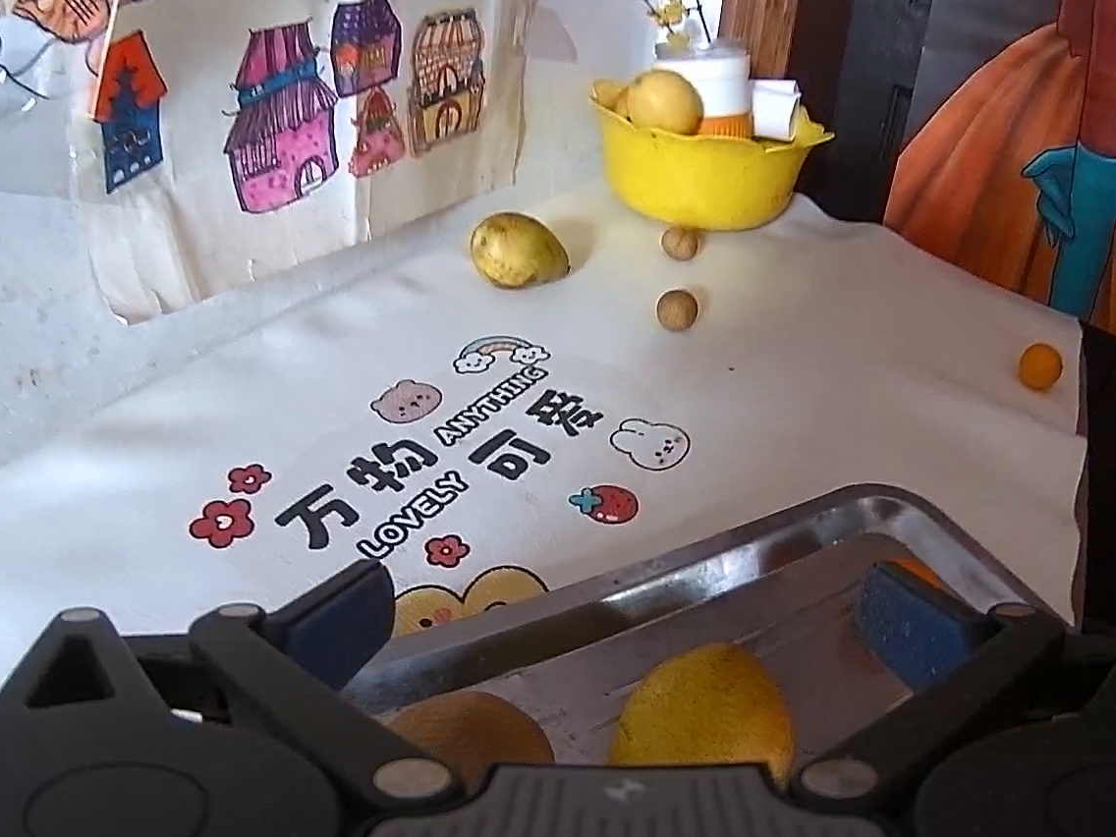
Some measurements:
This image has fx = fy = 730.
[request] Sorting the yellow-green fruit at column 517, row 251 and the large yellow fruit at column 703, row 707 by pixel row counted from the top, smallest first, which ends up first in the list: the large yellow fruit at column 703, row 707 or the yellow-green fruit at column 517, row 251?
A) the large yellow fruit
B) the yellow-green fruit
[reply] B)
[request] Would it be a mistake to describe the yellow-green fruit at column 517, row 251 as being to the left of the large yellow fruit at column 703, row 707 in this photo?
A) no
B) yes
[reply] A)
[request] If this photo were rotated 90 degrees clockwise, would the brownish fruit at column 473, row 732 end up above or below the large yellow fruit at column 703, row 707?
A) below
B) above
[reply] B)
